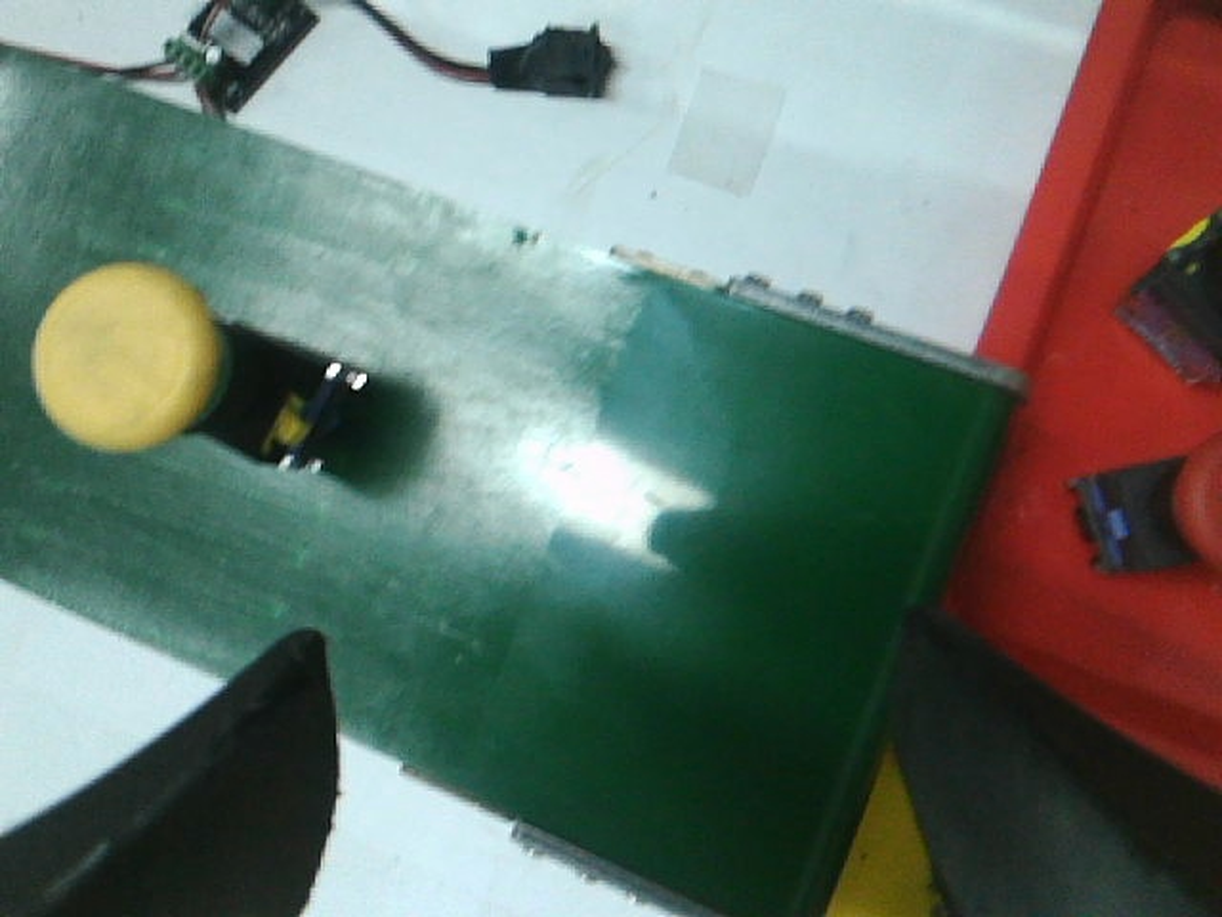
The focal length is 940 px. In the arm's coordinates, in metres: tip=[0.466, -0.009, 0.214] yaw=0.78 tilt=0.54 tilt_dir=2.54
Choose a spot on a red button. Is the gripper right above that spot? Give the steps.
Red button: at (1198, 501)
Where the gripper would land: (683, 643)
Offset right in the picture ≈ 0.120 m
Offset up in the picture ≈ 0.032 m
Picture right, in the arm's axes = (cos(yaw), sin(yaw)) = (cos(0.78), sin(0.78)) = (0.711, 0.703)
Picture up, in the arm's axes = (-sin(yaw), cos(yaw)) = (-0.703, 0.711)
Move = offset right · picture right + offset up · picture up = 0.120 · (0.711, 0.703) + 0.032 · (-0.703, 0.711) = (0.063, 0.107) m
New position = tip + move = (0.466, -0.009) + (0.063, 0.107) = (0.529, 0.098) m
Distance to move = √(0.063² + 0.107²) = 0.124 m
Lined up (within 0.02 m)? 0.124 ≥ 0.02, so no
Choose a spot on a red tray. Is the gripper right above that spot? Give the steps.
Red tray: at (1108, 325)
Where the gripper would land: (683, 643)
Offset right in the picture ≈ 0.132 m
Offset up in the picture ≈ 0.093 m
Picture right, in the arm's axes = (cos(yaw), sin(yaw)) = (cos(0.78), sin(0.78)) = (0.711, 0.703)
Picture up, in the arm's axes = (-sin(yaw), cos(yaw)) = (-0.703, 0.711)
Move = offset right · picture right + offset up · picture up = 0.132 · (0.711, 0.703) + 0.093 · (-0.703, 0.711) = (0.028, 0.159) m
New position = tip + move = (0.466, -0.009) + (0.028, 0.159) = (0.494, 0.150) m
Distance to move = √(0.028² + 0.159²) = 0.161 m
Lined up (within 0.02 m)? 0.161 ≥ 0.02, so no
